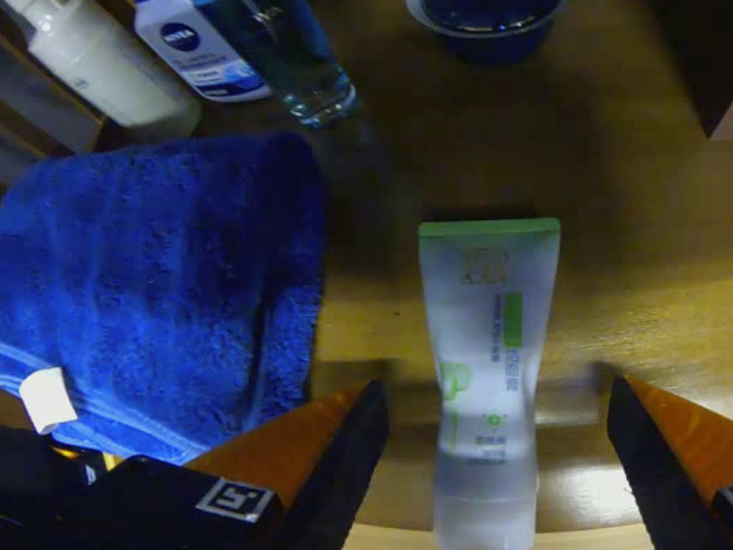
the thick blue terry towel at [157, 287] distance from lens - 0.16 metres.
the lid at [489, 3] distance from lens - 0.15 metres.
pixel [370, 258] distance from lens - 0.20 metres.
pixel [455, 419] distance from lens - 0.15 metres.
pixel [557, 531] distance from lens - 0.14 metres.
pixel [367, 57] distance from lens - 0.23 metres.
